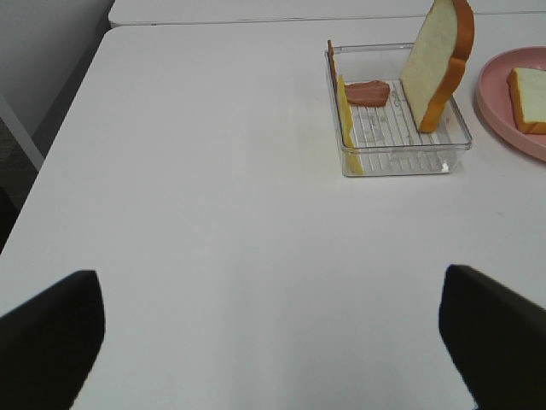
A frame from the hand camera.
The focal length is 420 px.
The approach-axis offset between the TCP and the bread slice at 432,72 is 38.7cm.
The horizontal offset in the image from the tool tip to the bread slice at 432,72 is 18.7cm to the right.
